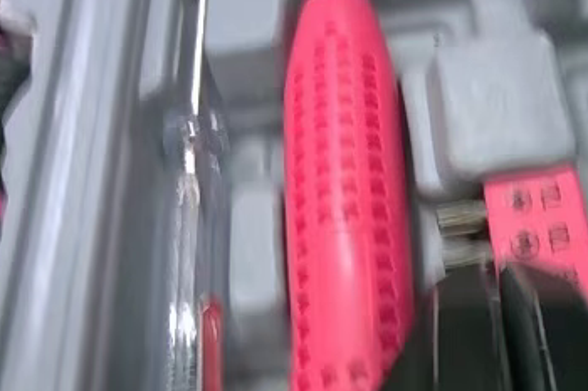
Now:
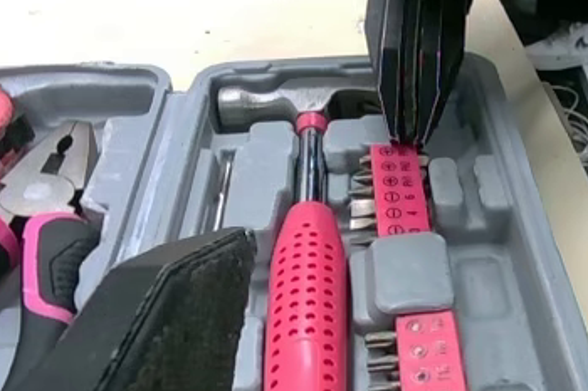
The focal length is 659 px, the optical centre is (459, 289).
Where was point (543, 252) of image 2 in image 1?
out of view
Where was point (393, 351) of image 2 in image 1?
[484, 239]
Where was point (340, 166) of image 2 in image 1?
out of view
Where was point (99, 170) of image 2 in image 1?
out of view
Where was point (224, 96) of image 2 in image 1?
out of view
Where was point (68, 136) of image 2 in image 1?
out of view
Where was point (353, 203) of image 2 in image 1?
out of view
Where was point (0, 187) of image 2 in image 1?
out of view
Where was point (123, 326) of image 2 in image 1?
on the gripper
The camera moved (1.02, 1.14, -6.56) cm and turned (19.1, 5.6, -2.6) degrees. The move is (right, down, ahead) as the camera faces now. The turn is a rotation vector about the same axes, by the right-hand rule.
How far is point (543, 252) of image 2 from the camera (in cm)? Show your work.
Match in image 1: out of view, so can't triangulate
Depth by eye ~ 18.8 cm
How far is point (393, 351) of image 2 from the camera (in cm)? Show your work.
Match in image 1: (484, 239)
Lens distortion: small
Corrected for the turn = (484, 239) rotated by (-19.1, -5.6, 2.6) degrees = (416, 463)
Parallax in y = 463 - 351 = 112 px
Pixels from centre = 463 - 289 = 174 px
Depth = (focal length * move down - pixels from centre * move ahead) / parallax = (659 * 1.14 - 174 * (-6.56)) / 112 = (751.26 - (-1141.44)) / 112 = 1892.7 / 112 = 16.9 cm
